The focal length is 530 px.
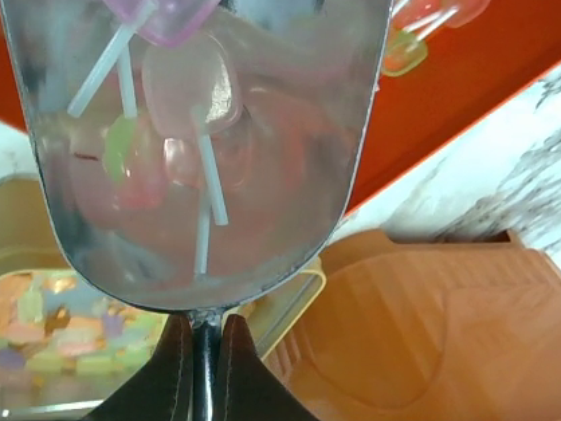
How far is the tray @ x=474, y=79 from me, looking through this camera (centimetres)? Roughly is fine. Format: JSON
{"result_cm": 24}
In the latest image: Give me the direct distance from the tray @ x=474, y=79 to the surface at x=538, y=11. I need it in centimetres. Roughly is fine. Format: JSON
{"result_cm": 4}
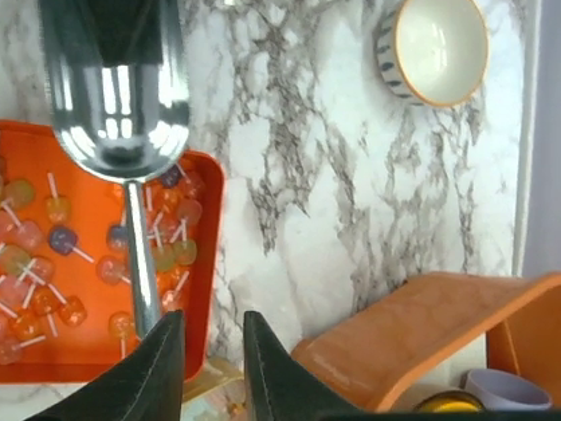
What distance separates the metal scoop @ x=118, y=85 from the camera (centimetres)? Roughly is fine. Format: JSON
{"result_cm": 22}
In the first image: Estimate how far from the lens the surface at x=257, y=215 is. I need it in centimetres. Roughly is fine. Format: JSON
{"result_cm": 11}
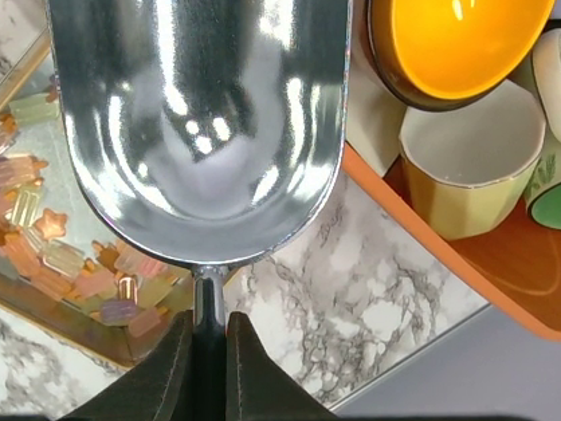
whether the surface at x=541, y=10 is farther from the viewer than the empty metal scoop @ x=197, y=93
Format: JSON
{"result": true}
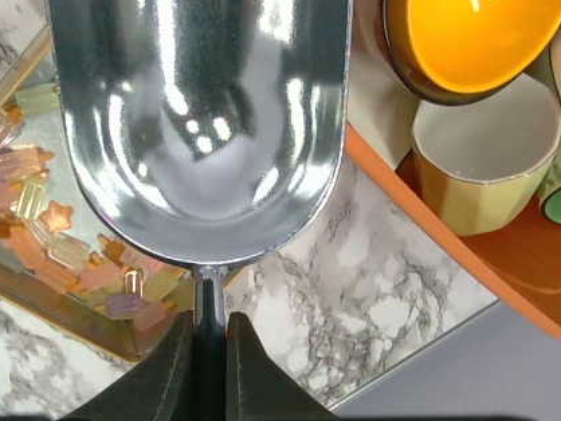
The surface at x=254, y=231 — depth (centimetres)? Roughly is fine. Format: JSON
{"result_cm": 12}
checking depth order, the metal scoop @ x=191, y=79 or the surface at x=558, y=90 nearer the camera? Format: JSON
{"result": "metal scoop @ x=191, y=79"}
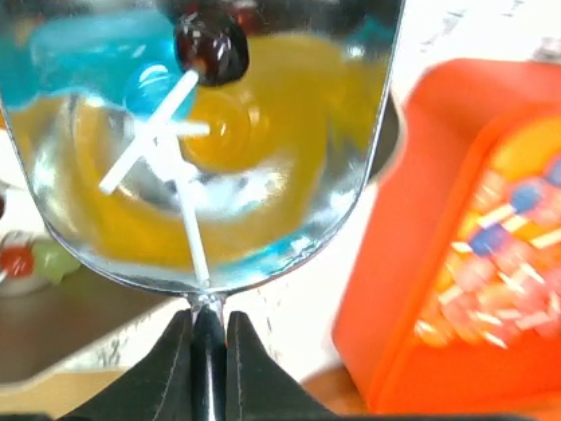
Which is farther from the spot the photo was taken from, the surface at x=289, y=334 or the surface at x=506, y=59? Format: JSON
{"result": "surface at x=289, y=334"}
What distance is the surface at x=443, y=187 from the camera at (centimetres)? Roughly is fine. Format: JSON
{"result_cm": 22}
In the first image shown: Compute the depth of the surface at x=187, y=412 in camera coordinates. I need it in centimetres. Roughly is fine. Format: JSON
{"result_cm": 8}
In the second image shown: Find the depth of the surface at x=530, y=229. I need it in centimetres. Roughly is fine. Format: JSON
{"result_cm": 66}
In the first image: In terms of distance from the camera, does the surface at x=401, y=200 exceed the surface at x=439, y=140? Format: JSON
{"result": true}
